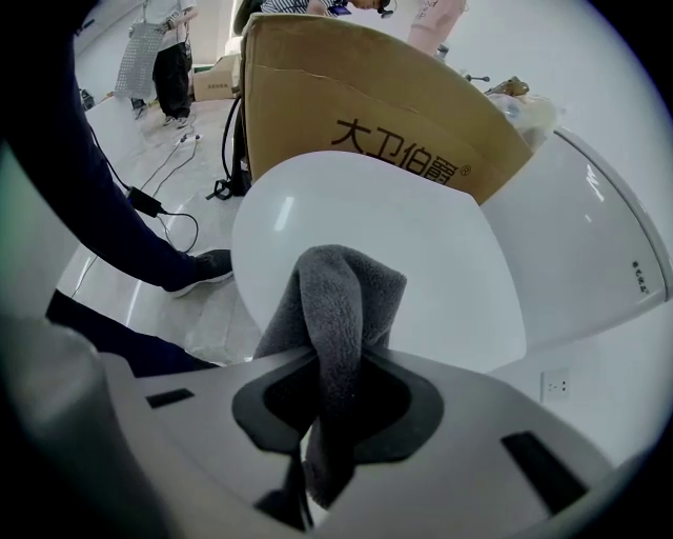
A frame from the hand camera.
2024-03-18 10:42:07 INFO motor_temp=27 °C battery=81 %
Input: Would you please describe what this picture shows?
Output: A wide-angle view from a gripper shows its dark jaws holding a piece of fabric over a smooth white surface, with a cardboard box and a few people in the room beyond.
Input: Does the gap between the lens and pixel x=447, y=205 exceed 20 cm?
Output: Yes.
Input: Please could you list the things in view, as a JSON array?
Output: ["gripper", "grey cloth", "white curved surface", "cardboard box with Chinese writing", "wall socket", "black cables", "shoe", "people", "tiled floor"]
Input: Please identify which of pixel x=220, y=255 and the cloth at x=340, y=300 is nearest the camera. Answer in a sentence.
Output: The cloth at x=340, y=300 is closer.
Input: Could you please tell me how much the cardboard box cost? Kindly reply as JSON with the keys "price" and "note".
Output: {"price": null, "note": "The photo does not show what the box cost, so I cannot tell."}
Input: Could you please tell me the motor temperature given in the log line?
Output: 27 °C
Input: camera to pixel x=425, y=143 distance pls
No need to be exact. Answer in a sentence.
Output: It's roughly 30 cm from the lens.
